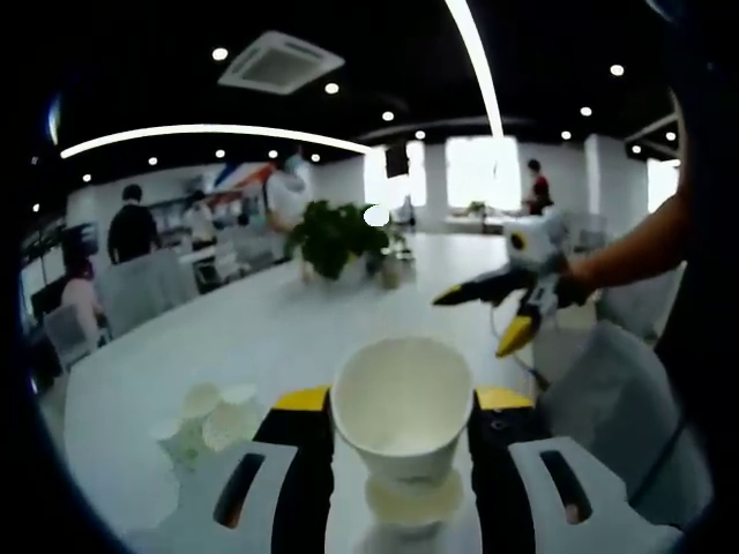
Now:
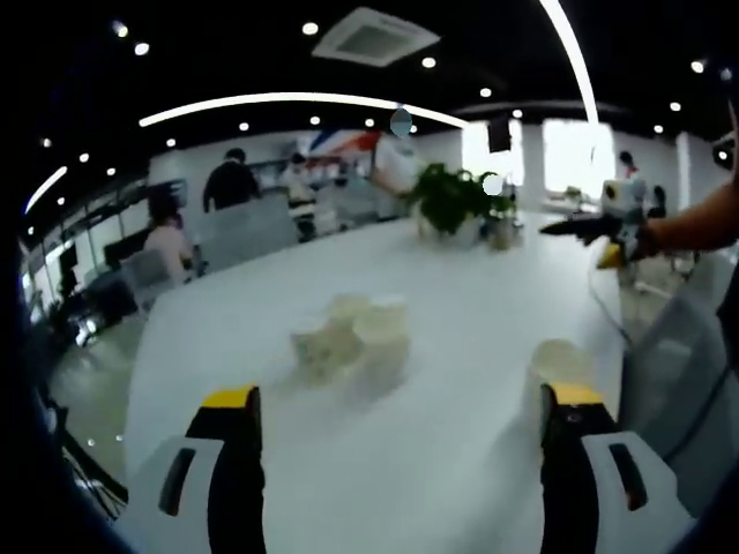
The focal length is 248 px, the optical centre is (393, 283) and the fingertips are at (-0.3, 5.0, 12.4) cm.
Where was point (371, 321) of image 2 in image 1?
[220, 421]
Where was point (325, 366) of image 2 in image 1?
[194, 465]
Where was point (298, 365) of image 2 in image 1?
[172, 463]
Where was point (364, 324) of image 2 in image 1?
[213, 426]
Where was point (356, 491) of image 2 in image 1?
out of view
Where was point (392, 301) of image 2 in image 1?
[239, 396]
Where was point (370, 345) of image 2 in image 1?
[218, 452]
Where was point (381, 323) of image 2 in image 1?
[228, 423]
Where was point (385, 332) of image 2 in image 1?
[230, 435]
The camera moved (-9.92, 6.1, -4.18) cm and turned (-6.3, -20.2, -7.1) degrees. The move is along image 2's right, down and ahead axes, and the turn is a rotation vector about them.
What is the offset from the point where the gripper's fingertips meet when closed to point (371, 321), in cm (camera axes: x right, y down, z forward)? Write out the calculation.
Match in image 1: (220, 421)
Lens distortion: too large to triangulate
Depth by eye: about 29.8 cm
Right of the camera: about -2.8 cm
Down from the camera: about 4.6 cm
From the fingertips = (right, down, depth) - fingertips = (-2.8, 4.6, 29.8) - (-0.3, 5.0, 12.4) = (-2.5, -0.4, 17.4) cm
Between the fingers? no
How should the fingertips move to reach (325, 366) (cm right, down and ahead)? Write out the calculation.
Match in image 1: (194, 465)
Lens distortion: too large to triangulate
Depth by eye: about 29.6 cm
Right of the camera: about -8.8 cm
Down from the camera: about 10.6 cm
From the fingertips = (right, down, depth) - fingertips = (-8.8, 10.6, 29.6) - (-0.3, 5.0, 12.4) = (-8.5, 5.6, 17.2) cm
Between the fingers? no
